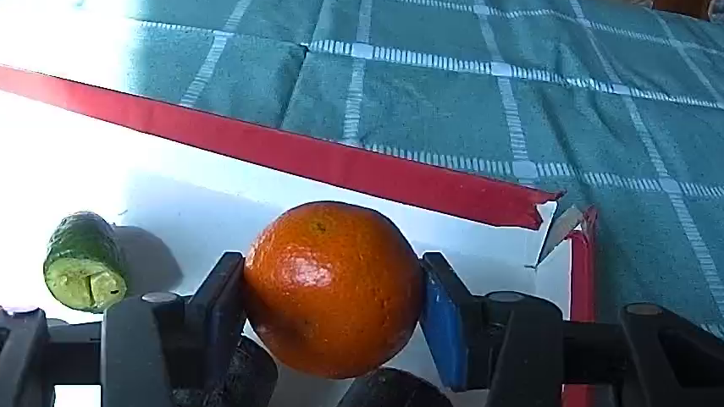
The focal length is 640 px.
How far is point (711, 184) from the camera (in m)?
0.314
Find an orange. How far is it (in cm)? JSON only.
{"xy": [330, 276], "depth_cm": 11.9}
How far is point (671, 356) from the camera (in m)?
0.077
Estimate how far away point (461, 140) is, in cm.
32.8
